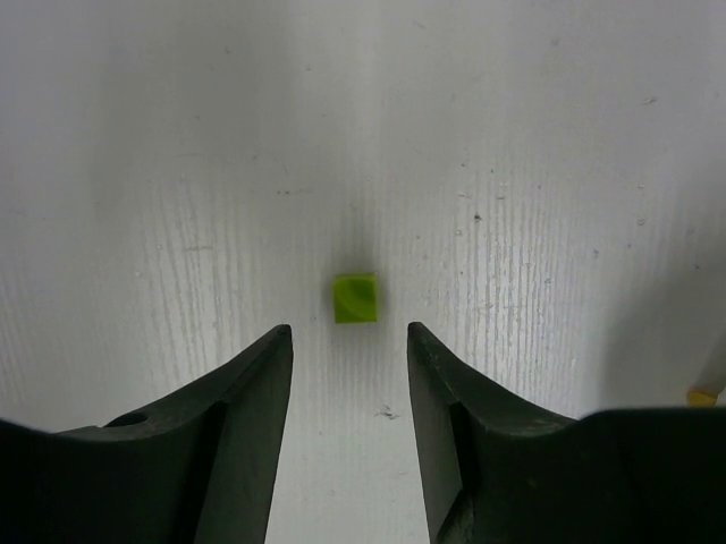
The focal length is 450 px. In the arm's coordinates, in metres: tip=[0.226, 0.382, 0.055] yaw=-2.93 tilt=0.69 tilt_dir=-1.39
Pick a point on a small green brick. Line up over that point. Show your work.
Small green brick: pixel (354, 289)
Spot straight below the gripper: (350, 315)
Offset right in the image ≈ 0.002 m
Offset up in the image ≈ 0.010 m
Image right, in the arm's axes = (cos(yaw), sin(yaw)) = (cos(-2.93), sin(-2.93)) = (-0.978, -0.210)
Image up, in the arm's axes = (-sin(yaw), cos(yaw)) = (0.210, -0.978)
Move = offset right × image right + offset up × image up = 0.002 × (-0.978, -0.210) + 0.010 × (0.210, -0.978) = (0.000, -0.010) m
Goal = tip + move = (0.226, 0.382) + (0.000, -0.010) = (0.226, 0.372) m
Distance to move = √(0.000² + (-0.010)²) = 0.010 m
Lined up before the move (within 0.02 m)? 0.010 < 0.02, so yes
